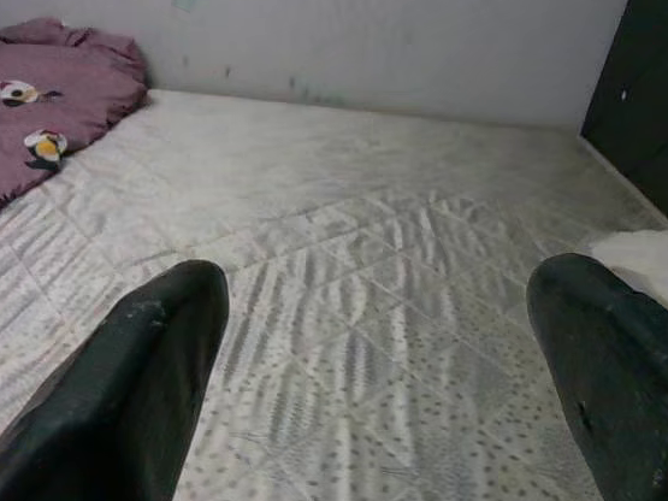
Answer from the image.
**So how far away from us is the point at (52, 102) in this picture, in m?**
1.163 m, roughly.

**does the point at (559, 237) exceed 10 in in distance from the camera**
Yes

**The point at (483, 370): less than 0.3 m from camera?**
No

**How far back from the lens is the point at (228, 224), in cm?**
83.9 cm.

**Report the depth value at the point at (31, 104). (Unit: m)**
Somewhere near 1.153 m.

